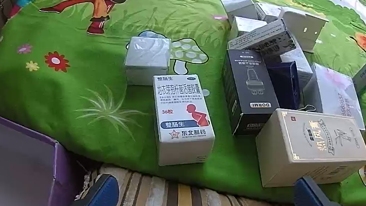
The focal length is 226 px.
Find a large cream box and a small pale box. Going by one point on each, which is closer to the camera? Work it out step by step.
Large cream box: at (312, 145), depth ≈ 16.2 cm
Small pale box: at (147, 59), depth ≈ 20.8 cm
Depths: 16.2 < 20.8
Answer: large cream box
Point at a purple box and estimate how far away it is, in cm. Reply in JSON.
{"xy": [59, 170], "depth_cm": 16.2}
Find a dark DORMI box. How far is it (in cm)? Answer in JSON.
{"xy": [248, 90], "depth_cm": 20.1}
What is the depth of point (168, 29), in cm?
29.5
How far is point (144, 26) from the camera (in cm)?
29.2
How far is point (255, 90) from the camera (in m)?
0.203
